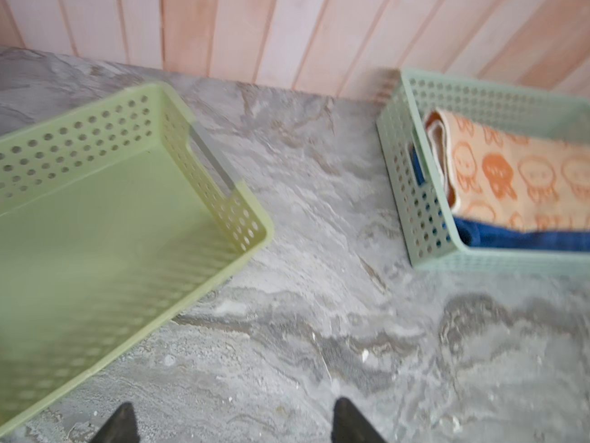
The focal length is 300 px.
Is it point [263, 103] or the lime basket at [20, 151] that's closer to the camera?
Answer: The lime basket at [20, 151].
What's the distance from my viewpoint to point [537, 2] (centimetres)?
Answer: Somewhere near 48 centimetres.
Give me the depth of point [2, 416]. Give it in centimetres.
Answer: Around 21 centimetres.
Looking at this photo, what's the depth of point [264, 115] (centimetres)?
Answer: It's 46 centimetres away.
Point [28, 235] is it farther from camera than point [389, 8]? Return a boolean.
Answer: false
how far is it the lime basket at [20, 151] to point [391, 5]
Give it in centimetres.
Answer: Roughly 46 centimetres in a straight line.
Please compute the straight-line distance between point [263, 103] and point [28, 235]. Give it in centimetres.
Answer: Roughly 35 centimetres in a straight line.
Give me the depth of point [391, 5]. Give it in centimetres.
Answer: 44 centimetres.
